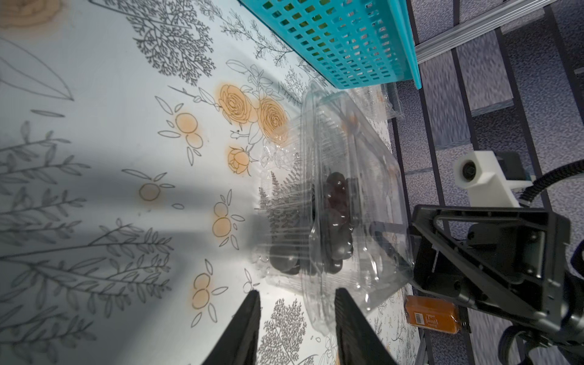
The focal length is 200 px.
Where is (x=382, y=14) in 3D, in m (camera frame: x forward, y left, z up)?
(0.165, -0.070, 0.126)

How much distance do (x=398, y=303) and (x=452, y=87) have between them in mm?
551

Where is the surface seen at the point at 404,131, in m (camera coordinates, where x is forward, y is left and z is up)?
(0.632, -0.339, 0.143)

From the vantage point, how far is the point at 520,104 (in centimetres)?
48.2

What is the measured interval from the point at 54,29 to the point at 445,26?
2.511 feet

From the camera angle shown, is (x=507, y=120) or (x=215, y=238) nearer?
(x=215, y=238)

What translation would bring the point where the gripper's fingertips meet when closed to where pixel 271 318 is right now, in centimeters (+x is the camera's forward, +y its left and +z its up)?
(5.2, 1.7, -4.2)

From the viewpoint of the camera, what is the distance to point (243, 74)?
0.16 metres

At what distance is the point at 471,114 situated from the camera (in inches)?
21.10

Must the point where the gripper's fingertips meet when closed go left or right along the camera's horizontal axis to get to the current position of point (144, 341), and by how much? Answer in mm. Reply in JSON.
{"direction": "left", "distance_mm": 66}

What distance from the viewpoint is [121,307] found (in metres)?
0.09

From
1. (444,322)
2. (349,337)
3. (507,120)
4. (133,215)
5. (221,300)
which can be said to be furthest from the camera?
(507,120)

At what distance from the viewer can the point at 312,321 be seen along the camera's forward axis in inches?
6.83

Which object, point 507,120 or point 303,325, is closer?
point 303,325

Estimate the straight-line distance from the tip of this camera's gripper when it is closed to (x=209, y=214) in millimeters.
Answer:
66

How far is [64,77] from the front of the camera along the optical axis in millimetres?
82

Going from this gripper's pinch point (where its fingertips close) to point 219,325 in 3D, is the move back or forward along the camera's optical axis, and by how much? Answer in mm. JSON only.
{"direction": "forward", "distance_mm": 21}

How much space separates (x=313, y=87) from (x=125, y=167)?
0.686 feet

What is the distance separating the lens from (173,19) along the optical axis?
122mm

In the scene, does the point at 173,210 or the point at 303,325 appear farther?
the point at 303,325

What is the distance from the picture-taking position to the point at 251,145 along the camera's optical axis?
157 mm

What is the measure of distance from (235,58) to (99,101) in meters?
0.10

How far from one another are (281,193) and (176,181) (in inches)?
3.34

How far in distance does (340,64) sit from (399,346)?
1.463 ft

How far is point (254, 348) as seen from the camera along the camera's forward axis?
8.3 cm

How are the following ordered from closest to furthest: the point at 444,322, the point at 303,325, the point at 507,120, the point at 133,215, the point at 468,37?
1. the point at 133,215
2. the point at 303,325
3. the point at 444,322
4. the point at 507,120
5. the point at 468,37

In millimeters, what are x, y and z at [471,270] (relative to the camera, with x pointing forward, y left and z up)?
(138, -119, -56)
